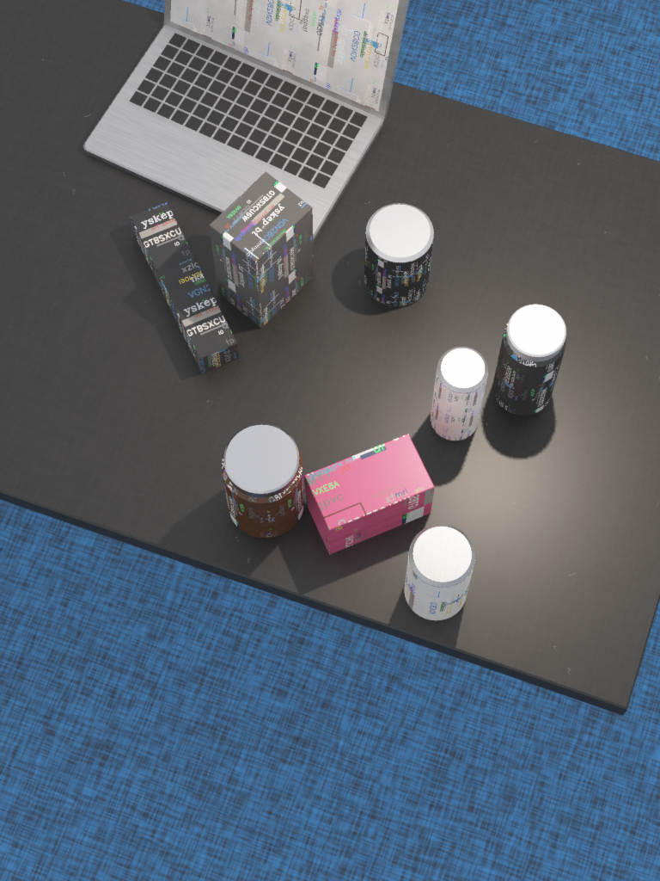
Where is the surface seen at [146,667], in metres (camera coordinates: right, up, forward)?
(-0.287, -0.355, 2.592)

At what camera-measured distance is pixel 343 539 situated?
68.54 inches

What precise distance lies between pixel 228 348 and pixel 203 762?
0.93 metres

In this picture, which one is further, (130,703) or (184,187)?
(130,703)

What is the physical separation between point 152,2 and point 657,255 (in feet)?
4.93

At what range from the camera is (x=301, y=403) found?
1838 millimetres

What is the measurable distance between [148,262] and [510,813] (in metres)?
1.09

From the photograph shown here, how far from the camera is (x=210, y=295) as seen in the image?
1.85 m

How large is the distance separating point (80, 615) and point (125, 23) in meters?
0.99

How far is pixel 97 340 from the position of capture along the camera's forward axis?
1869 mm

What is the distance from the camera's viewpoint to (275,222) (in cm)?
175.2

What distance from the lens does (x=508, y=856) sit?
8.129ft

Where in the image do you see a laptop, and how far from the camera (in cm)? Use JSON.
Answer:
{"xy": [256, 98], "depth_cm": 197.9}

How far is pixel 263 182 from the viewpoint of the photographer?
1.77 metres

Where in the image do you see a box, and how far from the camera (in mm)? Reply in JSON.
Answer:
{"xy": [185, 287], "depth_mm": 1850}

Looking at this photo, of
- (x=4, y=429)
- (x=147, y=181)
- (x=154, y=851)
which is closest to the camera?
(x=4, y=429)

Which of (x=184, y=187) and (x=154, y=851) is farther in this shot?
(x=154, y=851)

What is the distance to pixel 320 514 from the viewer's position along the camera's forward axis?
5.613ft

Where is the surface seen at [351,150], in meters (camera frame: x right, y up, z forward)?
(0.025, 0.342, 1.952)
